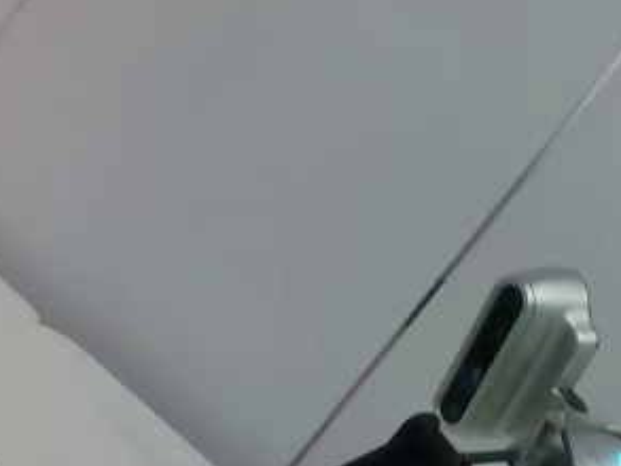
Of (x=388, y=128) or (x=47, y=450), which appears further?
(x=388, y=128)

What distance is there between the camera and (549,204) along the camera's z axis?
34.67 inches

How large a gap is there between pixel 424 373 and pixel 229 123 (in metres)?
0.230

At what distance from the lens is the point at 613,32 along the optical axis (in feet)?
2.891

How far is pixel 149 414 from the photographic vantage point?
901 millimetres

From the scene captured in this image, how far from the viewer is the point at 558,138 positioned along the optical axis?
88.4 cm

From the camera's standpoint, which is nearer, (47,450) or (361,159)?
(47,450)

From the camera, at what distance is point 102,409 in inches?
33.14

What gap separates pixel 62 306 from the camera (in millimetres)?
964

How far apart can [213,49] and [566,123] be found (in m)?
0.262

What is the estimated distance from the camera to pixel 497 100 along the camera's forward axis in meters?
0.897

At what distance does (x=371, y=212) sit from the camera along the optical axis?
91.3 centimetres

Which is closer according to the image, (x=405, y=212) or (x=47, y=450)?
(x=47, y=450)

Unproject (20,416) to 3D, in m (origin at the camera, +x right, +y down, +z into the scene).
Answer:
(-0.163, 0.104, 0.733)

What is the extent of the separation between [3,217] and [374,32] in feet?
1.013

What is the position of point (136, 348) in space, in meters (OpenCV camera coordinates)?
(-0.127, 0.085, 0.947)

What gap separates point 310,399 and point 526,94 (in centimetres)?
26.1

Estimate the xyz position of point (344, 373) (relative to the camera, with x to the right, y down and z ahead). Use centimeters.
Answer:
(2.4, 10.0, 90.6)

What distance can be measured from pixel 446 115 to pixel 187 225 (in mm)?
204

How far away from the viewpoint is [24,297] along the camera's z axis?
3.181 ft

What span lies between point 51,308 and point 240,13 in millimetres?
256
